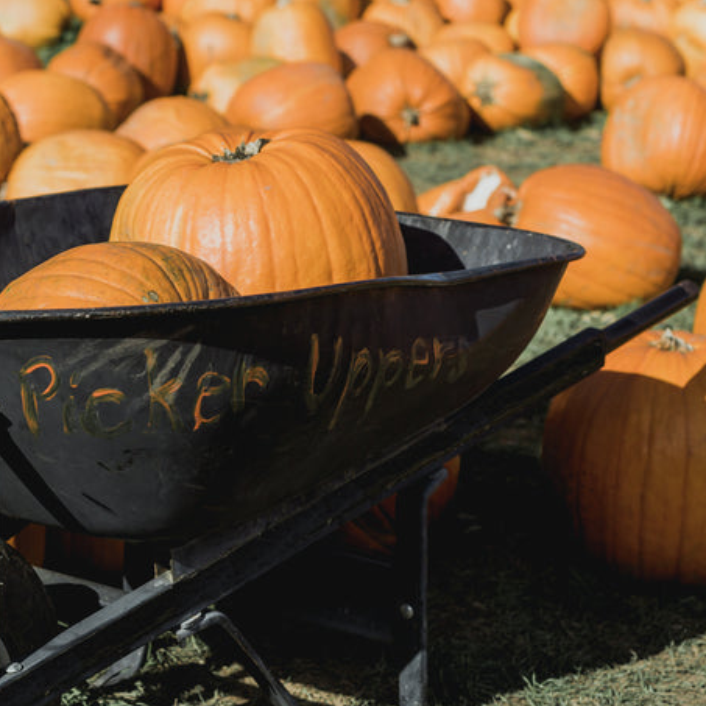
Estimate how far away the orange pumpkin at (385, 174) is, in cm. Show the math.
Opposite edges: (364, 141), (415, 212)
Real span ≈ 34.4 cm
Span in pixels = sqrt((415 - 364)^2 + (212 - 141)^2) = 87 px
Focal length ≈ 1340 px
Depth = focal length * real span / span in pixels = 1340 * 34.4 / 87 = 529.8 cm
